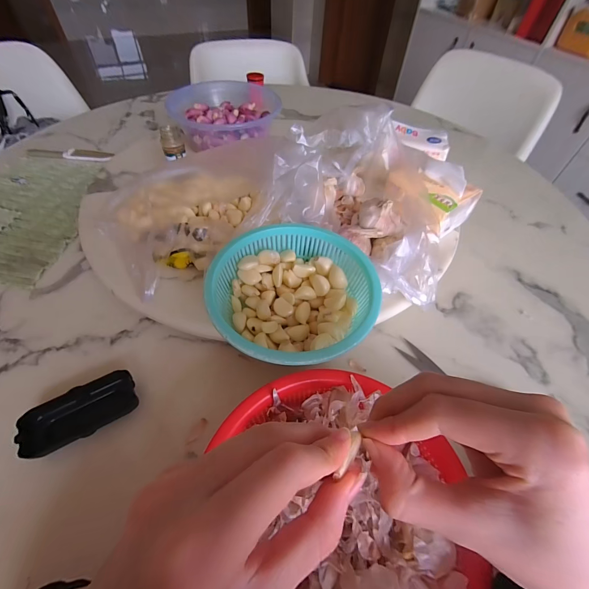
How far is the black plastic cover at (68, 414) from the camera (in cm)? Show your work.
Opposite edges: (14, 442), (135, 386)
Actual size ~ 14.8 cm
Size in the image = sqrt((135 - 14)**2 + (442 - 386)**2) = 133 px
Focal length ~ 300 px
Distance = focal length * actual size / size in the image = 300 * 14.8 / 133 = 33.4 cm
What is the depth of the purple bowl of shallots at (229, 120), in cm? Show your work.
Opposite edges: (174, 123), (278, 95)
Actual size ~ 22.6 cm
Size in the image = sqrt((278 - 174)**2 + (123 - 95)**2) = 108 px
Distance = focal length * actual size / size in the image = 300 * 22.6 / 108 = 62.8 cm
